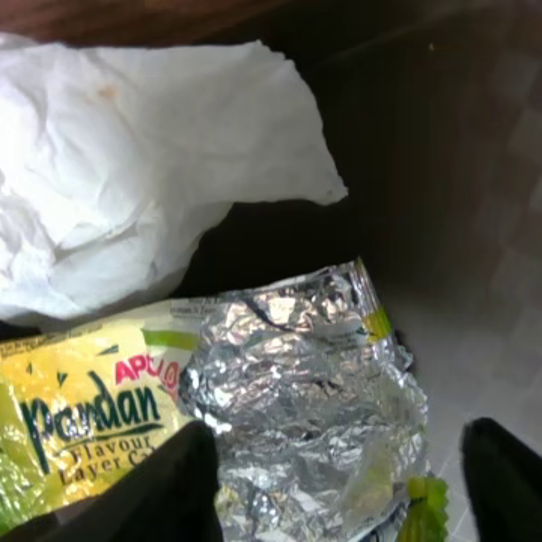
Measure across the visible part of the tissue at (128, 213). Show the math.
Actual size ≈ 6.7 cm
Edges: (125, 307), (134, 48)
Size in pixels = √((134 - 125)² + (307 - 48)²) = 259 px
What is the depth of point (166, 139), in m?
0.114
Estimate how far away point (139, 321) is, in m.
0.132
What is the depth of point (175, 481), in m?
0.073
